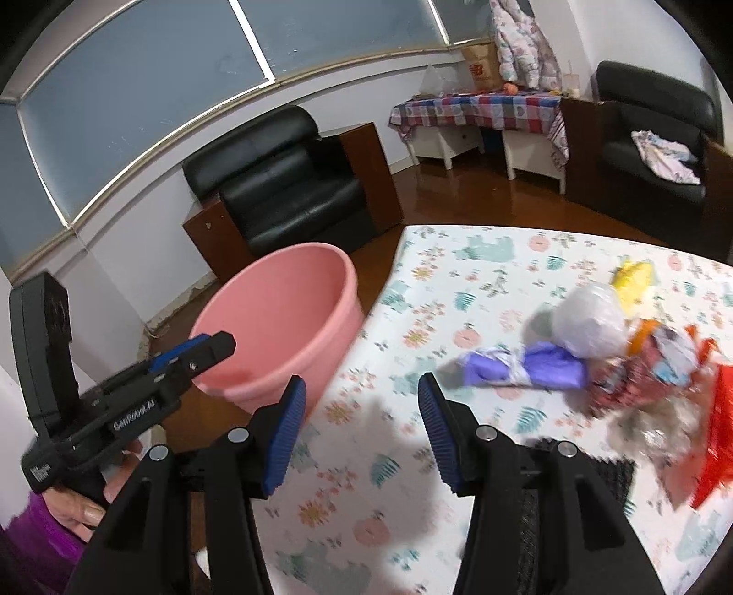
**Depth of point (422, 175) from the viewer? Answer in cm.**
181.8 cm

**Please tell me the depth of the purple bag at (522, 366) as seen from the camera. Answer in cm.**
16.1 cm

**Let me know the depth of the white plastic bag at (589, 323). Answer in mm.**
139 mm

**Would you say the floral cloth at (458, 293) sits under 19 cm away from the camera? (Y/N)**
N

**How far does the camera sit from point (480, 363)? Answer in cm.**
16.7 cm

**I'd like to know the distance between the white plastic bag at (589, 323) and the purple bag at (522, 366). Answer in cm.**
5.5 cm

